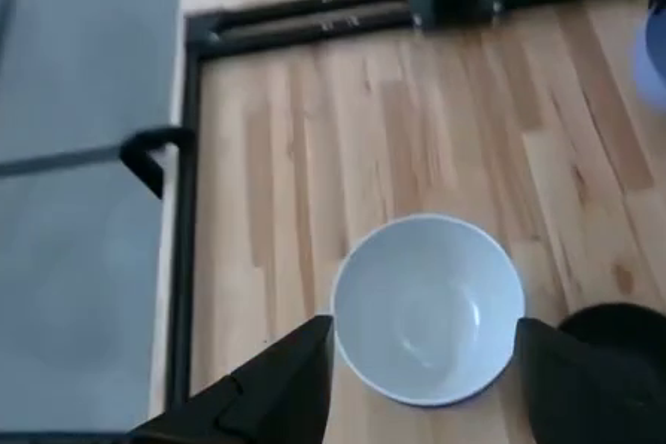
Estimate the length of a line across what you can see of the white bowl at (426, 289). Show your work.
True size ≈ 15.4 cm
Edges: (333, 309), (523, 309)
Size in the image = 523 - 333 = 190 px
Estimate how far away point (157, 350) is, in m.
0.527
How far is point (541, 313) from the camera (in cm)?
50.9
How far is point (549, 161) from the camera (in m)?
0.578
